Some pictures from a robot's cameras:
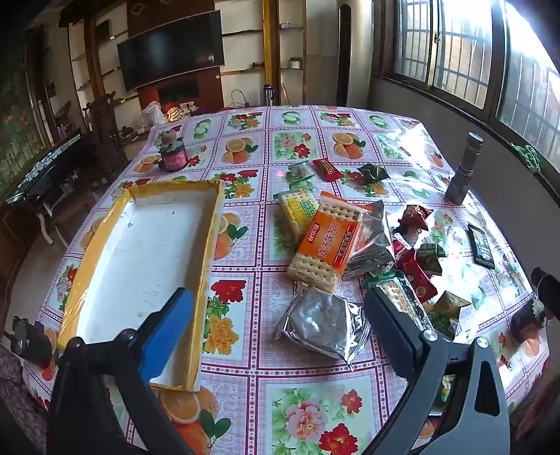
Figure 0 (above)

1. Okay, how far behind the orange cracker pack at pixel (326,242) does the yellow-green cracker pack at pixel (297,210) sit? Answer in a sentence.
The yellow-green cracker pack at pixel (297,210) sits 5.5 centimetres further back.
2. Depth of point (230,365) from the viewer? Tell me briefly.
Maybe 17.3 centimetres.
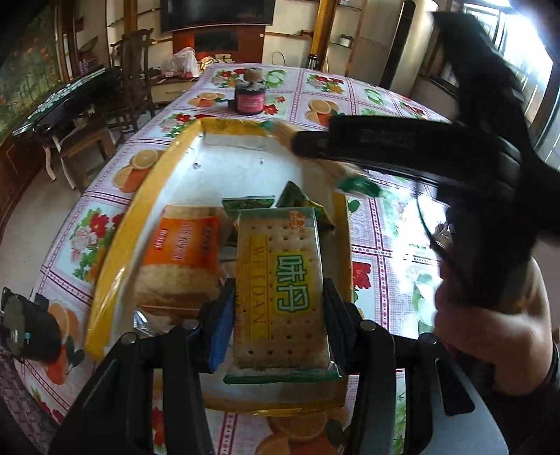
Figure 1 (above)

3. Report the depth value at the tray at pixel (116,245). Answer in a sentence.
I'd estimate 13.4 centimetres.
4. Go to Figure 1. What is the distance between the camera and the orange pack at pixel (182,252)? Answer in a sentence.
It's 14.6 centimetres away.
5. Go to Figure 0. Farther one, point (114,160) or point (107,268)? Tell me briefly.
Point (114,160), I'd say.
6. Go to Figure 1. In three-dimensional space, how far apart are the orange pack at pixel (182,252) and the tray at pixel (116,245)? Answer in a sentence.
My estimate is 5.9 centimetres.
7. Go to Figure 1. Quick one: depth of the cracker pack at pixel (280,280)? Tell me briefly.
Roughly 10.8 centimetres from the viewpoint.
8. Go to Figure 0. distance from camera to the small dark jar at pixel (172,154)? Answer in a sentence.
I'd estimate 39.3 centimetres.
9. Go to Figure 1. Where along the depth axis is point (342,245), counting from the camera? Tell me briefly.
Roughly 17.9 centimetres.
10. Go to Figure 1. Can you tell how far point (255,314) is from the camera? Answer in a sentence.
It's roughly 10.0 centimetres from the lens.
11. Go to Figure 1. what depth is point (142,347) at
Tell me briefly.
Around 6.2 centimetres.
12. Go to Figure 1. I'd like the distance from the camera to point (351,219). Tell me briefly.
About 23.6 centimetres from the camera.
